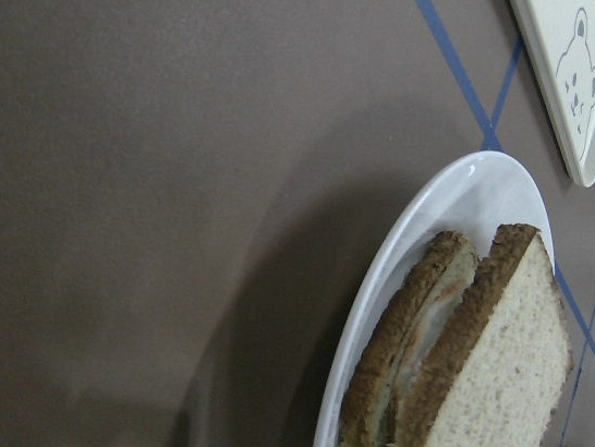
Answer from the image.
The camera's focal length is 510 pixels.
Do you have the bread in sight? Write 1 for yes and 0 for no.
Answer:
1
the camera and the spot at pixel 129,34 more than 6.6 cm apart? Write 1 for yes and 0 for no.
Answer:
1
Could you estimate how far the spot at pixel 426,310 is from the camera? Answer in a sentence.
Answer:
The depth is 21.5 cm.
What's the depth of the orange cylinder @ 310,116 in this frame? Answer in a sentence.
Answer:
I can't spot any orange cylinder.
